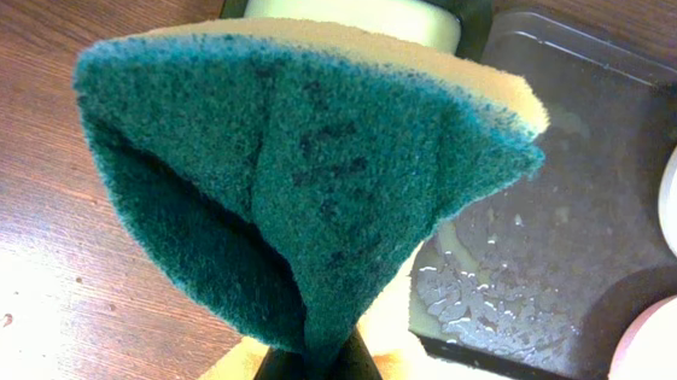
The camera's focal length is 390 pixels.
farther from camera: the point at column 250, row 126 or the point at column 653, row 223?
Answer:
point at column 653, row 223
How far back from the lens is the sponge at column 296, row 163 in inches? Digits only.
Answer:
2.4
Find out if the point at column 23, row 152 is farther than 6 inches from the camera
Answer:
yes
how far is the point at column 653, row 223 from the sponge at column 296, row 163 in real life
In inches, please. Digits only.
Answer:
17.0
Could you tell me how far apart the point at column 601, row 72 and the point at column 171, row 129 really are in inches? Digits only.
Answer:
15.9
